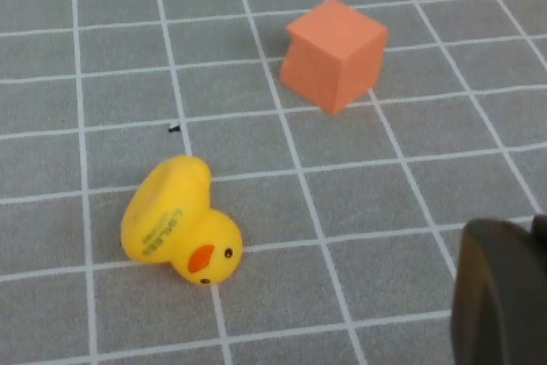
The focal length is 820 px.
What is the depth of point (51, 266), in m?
0.348
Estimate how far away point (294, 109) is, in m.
0.427
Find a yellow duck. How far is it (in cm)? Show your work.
Position in the image: (172, 226)
Edges: (133, 197), (242, 237)
Size in pixels = sqrt((242 - 133)**2 + (237 - 197)**2) = 116 px
Actual size ~ 4.8 cm
Distance = focal length * actual size / size in pixels = 820 * 4.8 / 116 = 33.9 cm
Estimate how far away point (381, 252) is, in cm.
35.8
